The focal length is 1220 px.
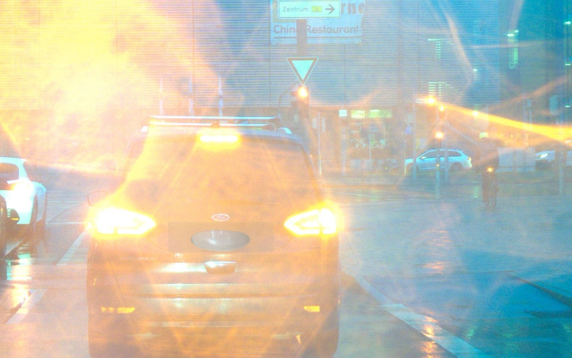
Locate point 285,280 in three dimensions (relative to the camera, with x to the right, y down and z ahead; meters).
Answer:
(0.00, 0.68, 8.18)

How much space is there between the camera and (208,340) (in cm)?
806

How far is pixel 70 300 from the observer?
26.6 feet

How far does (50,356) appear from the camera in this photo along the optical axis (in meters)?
7.95

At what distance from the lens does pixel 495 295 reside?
13309mm

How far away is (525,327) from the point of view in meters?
11.1

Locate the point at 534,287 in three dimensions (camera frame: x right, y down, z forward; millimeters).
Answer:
(2786, 1208, 13633)

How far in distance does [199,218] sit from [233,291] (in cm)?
53

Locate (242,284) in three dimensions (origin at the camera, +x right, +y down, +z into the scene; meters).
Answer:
(-0.29, 0.70, 8.12)

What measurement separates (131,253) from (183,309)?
1.67 feet

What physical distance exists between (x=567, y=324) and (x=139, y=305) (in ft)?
16.2

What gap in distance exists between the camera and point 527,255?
1640 centimetres

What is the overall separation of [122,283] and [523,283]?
709cm

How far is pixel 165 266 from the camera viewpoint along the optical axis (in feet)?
26.7

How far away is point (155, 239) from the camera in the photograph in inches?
321

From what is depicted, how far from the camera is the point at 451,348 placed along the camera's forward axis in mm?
9822

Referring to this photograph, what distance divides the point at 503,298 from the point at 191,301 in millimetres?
5654

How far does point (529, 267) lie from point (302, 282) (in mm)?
7589
